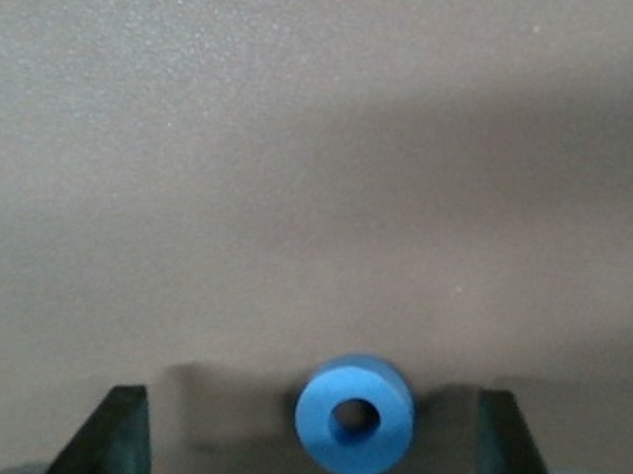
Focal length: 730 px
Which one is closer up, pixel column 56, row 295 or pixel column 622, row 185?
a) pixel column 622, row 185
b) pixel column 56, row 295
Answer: a
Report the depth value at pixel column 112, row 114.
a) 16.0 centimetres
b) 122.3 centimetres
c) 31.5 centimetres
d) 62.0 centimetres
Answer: a
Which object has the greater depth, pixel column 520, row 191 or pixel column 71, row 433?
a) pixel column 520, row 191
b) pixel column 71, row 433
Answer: b
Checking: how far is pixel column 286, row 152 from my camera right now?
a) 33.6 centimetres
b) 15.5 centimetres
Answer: b
